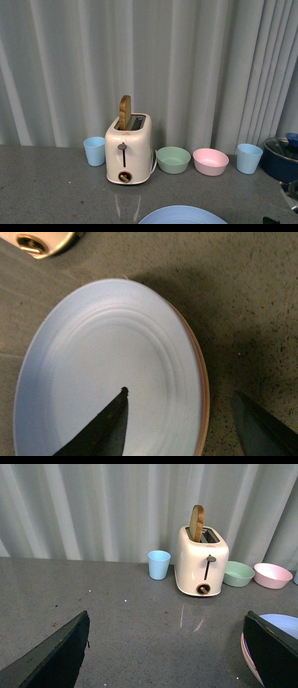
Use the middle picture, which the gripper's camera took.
- Is the blue plate at column 101, row 374 leftwards compared to the claw? Answer yes or no.
- Yes
- How much further along its pointing direction must the tool tip go to reach the level of the blue plate at column 101, row 374?
- 9.4cm
